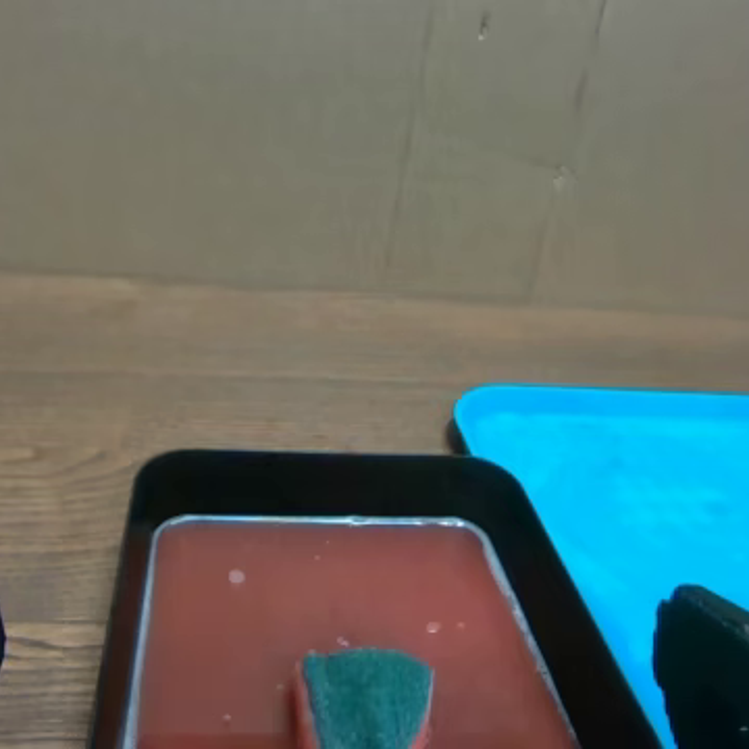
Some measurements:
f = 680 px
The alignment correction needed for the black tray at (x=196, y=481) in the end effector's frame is 66 mm left and 121 mm down.
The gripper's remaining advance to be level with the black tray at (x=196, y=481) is 206 mm.
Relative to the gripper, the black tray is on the left.
